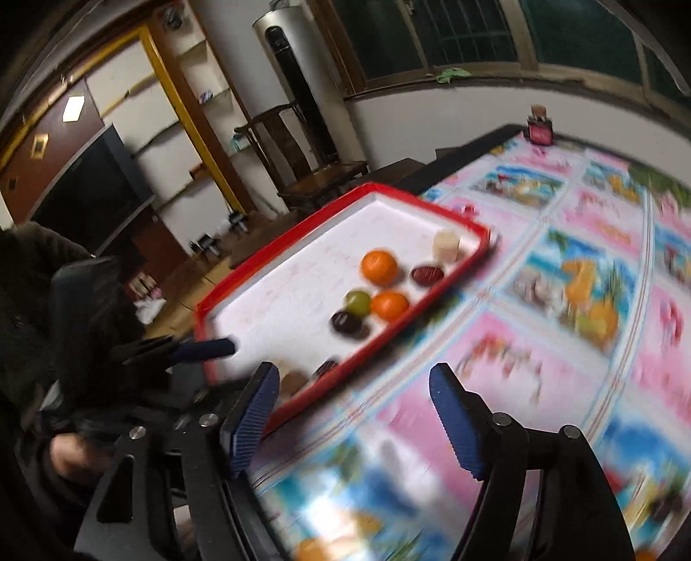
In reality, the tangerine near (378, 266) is 3.6 centimetres wide.
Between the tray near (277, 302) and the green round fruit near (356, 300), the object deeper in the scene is the tray.
